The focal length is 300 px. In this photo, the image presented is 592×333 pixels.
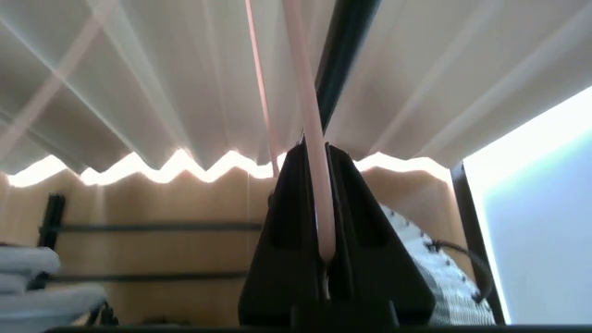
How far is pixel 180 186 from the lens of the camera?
100.1cm

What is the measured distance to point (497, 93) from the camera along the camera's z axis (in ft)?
2.500

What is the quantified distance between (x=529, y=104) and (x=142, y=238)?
116.1cm

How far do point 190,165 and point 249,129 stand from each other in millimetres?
250

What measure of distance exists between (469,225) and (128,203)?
3.721 feet

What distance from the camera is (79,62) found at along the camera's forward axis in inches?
21.11

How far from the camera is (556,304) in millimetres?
822

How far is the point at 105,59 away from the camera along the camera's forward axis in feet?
1.842

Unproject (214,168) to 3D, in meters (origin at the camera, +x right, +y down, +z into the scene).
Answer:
(-0.280, 0.006, 1.037)

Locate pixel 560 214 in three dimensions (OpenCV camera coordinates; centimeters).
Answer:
(69.4, 12.4, 79.1)

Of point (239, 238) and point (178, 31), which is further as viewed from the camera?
point (239, 238)

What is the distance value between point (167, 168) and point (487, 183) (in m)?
1.069

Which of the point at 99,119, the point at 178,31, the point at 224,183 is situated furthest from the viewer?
the point at 224,183

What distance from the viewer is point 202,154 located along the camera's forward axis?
99.5cm

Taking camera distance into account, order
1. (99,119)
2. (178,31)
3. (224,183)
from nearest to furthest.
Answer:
(178,31) < (99,119) < (224,183)

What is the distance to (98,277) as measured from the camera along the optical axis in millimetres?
884

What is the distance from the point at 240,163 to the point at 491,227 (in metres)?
0.861

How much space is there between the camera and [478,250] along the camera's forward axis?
3.303ft

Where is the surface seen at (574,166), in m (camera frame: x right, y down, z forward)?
(0.693, -0.002, 0.748)

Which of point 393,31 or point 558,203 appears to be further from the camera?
point 558,203

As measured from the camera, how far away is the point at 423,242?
63.2 centimetres

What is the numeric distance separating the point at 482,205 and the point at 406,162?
0.943 feet
